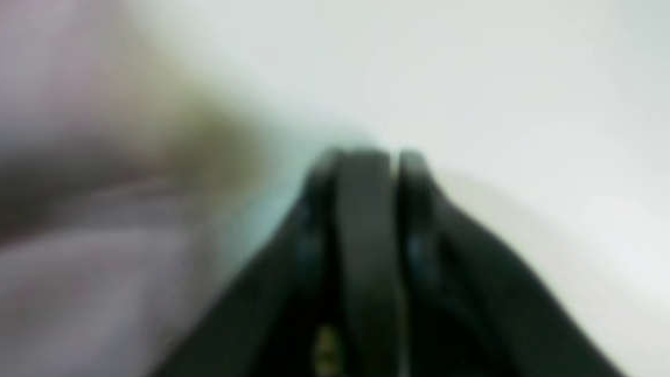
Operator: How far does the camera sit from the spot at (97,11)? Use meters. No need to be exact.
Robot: I'd say 0.11 meters.
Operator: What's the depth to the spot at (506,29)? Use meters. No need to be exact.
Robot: Approximately 0.11 meters.
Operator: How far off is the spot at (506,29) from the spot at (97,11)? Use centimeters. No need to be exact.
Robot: ~7 centimeters
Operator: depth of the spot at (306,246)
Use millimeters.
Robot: 92 millimeters from the camera.
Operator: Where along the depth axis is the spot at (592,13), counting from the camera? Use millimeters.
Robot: It's 113 millimeters away.
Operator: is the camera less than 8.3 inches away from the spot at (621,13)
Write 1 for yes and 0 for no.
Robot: 1
